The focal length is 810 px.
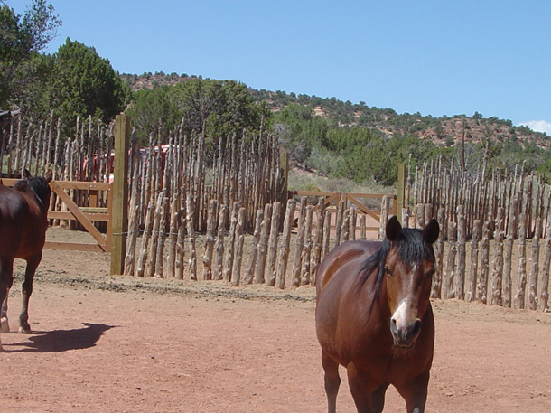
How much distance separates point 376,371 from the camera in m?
4.21

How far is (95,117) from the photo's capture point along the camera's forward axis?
109ft

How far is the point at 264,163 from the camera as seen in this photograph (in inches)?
767

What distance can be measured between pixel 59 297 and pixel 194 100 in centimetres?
2980

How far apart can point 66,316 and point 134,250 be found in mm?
3435

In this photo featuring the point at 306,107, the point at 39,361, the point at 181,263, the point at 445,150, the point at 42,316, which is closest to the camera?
the point at 39,361

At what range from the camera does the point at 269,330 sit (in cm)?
903

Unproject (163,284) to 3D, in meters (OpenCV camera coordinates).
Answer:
(-1.68, 1.17, 12.12)

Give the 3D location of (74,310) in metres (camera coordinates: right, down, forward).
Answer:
(-2.41, 1.25, 9.77)

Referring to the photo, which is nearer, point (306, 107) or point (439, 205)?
point (439, 205)

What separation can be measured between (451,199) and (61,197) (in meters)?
9.23

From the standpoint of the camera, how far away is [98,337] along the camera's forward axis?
27.0 ft

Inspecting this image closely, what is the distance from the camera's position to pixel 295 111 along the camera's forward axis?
230ft

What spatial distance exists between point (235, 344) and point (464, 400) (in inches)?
103

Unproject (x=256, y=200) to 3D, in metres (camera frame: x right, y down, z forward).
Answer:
(-0.41, -0.14, 18.42)

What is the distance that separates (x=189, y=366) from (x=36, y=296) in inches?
162

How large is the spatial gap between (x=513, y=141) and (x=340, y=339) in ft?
227

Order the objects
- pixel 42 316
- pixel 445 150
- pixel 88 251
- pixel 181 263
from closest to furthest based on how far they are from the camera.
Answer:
1. pixel 42 316
2. pixel 181 263
3. pixel 88 251
4. pixel 445 150

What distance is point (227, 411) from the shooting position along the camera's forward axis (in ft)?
19.5

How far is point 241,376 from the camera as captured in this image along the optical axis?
697cm

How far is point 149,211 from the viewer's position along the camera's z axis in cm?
1296

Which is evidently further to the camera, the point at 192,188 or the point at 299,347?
the point at 192,188
